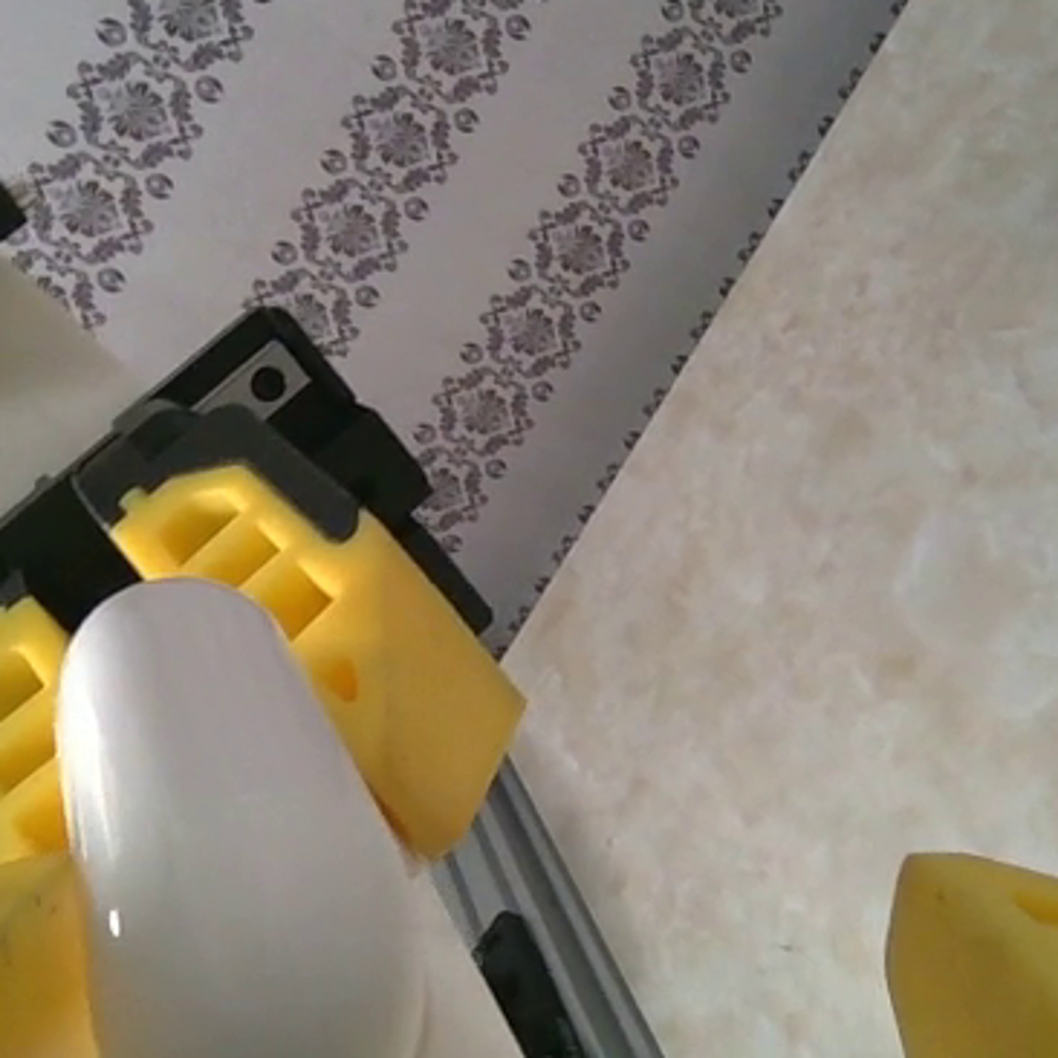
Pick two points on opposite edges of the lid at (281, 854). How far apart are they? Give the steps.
Real size: about 2.4 cm
Endpoints: (84, 885), (393, 837)
Apparent size = sqrt((393 - 84)^2 + (885 - 837)^2) = 313 px
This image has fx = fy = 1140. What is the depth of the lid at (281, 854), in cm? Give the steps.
Depth = focal length * real size / apparent size = 1140 * 2.4 / 313 = 8.7 cm
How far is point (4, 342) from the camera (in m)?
0.171
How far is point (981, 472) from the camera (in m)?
0.467
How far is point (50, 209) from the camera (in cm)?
62.3
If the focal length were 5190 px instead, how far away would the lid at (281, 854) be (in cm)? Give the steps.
Depth = focal length * real size / apparent size = 5190 * 2.4 / 313 = 39.8 cm
